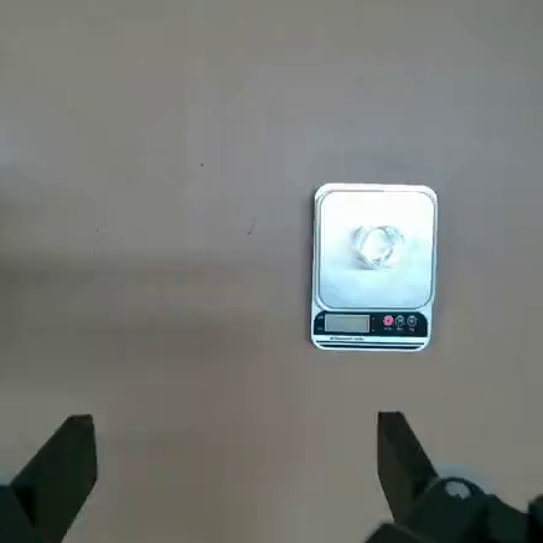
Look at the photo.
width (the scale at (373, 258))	14.3 cm.
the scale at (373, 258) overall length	20.2 cm.
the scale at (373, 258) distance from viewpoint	56.4 cm.
